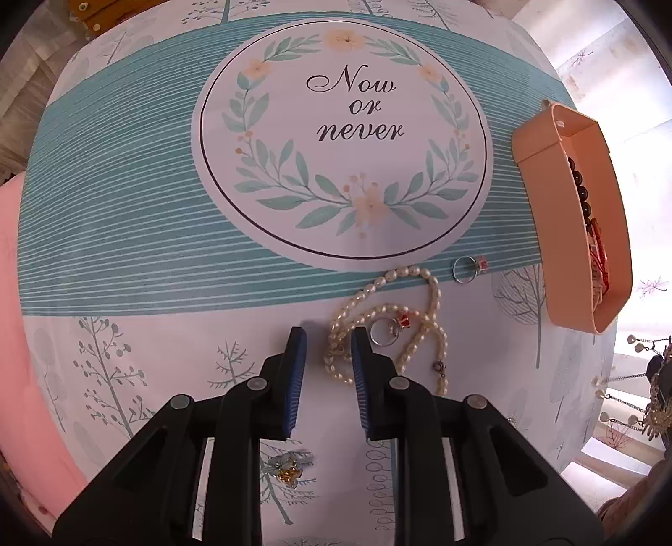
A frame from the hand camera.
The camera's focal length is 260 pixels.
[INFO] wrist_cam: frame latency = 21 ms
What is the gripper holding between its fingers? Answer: Nothing, its jaws are open
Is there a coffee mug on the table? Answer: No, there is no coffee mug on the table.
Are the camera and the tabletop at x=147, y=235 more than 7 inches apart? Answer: no
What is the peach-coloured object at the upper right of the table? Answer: An open box
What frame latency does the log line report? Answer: The log line reports a frame latency of 21 ms.
